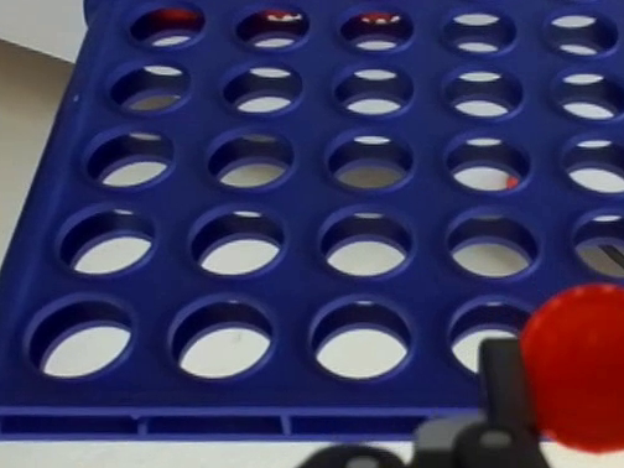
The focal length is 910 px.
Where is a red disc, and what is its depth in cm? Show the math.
Pixel: (599, 368)
Edge pixels: (590, 283), (620, 450)
Span in pixels = √((620 − 590)² + (450 − 283)²) = 170 px
True span ≈ 3.2 cm
Distance = focal length × true span ÷ span in pixels = 910 × 3.2 ÷ 170 = 17.1 cm
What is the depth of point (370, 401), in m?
0.214
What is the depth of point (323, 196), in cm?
25.6
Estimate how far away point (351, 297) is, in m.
0.235
